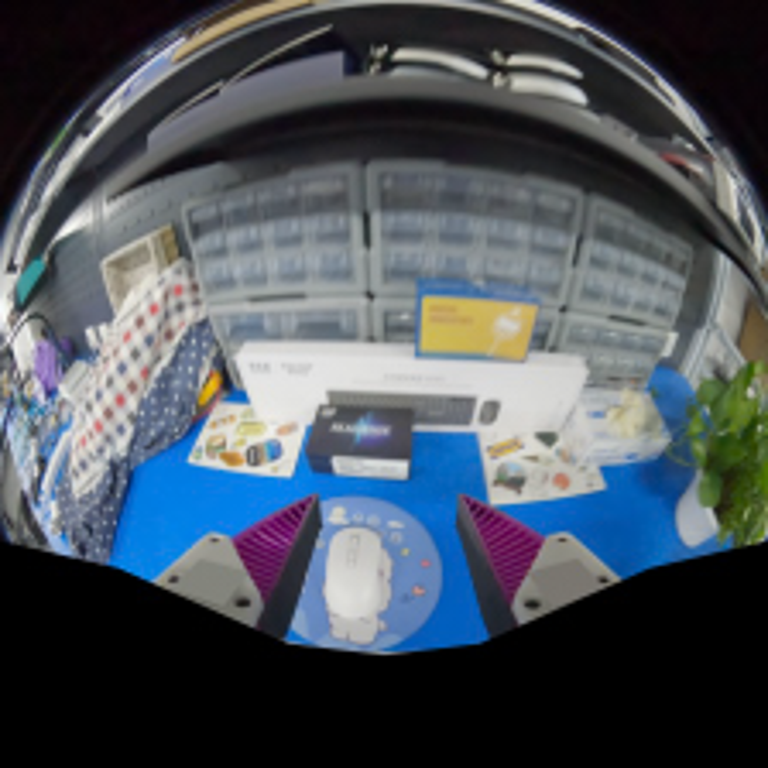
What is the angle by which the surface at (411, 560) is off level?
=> About 2°.
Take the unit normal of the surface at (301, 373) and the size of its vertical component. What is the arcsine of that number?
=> About 4°.
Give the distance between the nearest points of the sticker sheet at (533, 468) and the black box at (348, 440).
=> About 10.9 cm.
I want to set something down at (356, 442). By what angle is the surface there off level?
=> About 2°.
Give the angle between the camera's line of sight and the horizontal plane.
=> About 41°.
